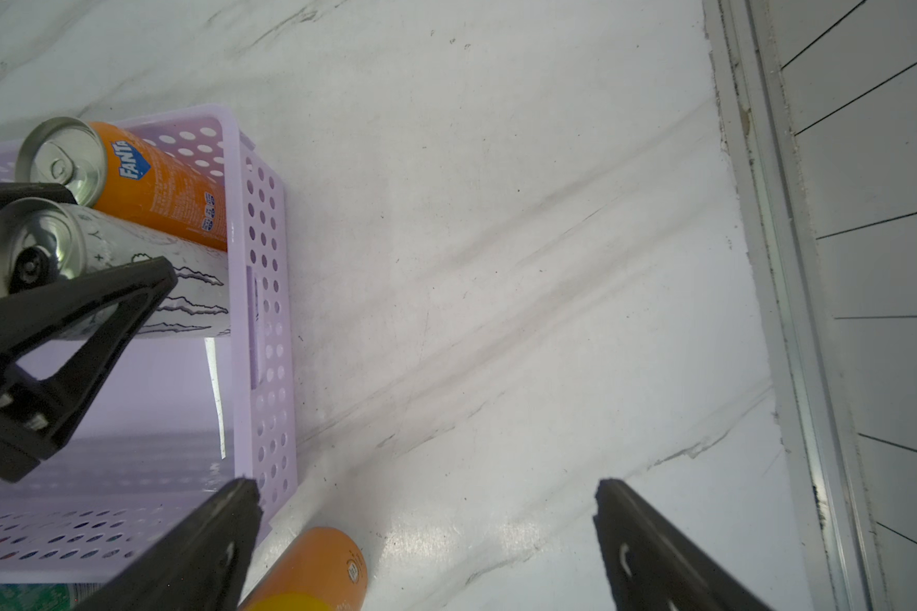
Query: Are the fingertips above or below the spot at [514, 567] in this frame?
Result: above
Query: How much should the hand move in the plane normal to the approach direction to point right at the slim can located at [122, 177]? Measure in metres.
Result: 0.165 m left, then 0.058 m up
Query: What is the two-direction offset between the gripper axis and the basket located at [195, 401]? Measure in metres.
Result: 0.191 m left, then 0.109 m down
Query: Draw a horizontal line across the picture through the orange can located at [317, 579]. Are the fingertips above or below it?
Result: above
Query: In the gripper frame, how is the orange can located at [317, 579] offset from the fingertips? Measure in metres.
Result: 0.066 m left, then 0.142 m down, then 0.053 m forward
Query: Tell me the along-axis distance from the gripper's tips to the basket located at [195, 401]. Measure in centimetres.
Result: about 15.6 cm
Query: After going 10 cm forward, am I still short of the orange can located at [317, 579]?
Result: no
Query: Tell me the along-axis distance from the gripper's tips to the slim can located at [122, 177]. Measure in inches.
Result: about 5.2 in
